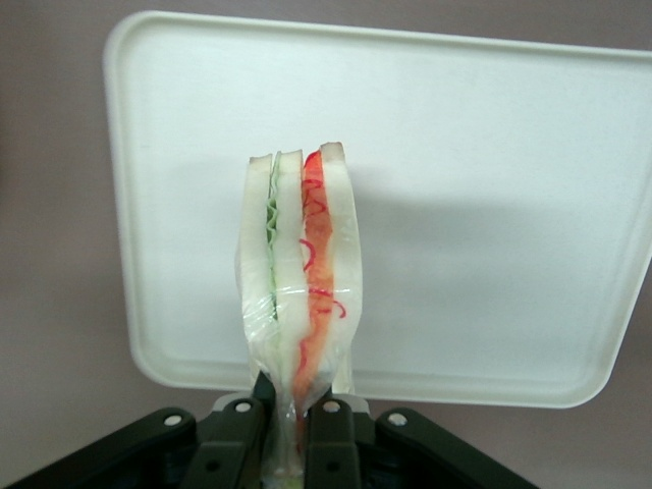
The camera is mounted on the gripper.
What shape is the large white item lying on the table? A rectangle with rounded corners
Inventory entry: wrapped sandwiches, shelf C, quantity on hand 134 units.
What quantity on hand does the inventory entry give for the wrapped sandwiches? 134 units
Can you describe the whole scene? A black gripper is holding a sandwich in clear wrapping, with white bread and green and orange-red layers. Behind it is an empty white tray with rounded corners, resting on a plain greyish-brown surface.
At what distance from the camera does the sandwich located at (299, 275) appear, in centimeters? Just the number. 13.1
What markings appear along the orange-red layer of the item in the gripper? It has thin, curly pinkish-red strands or squiggles on it.
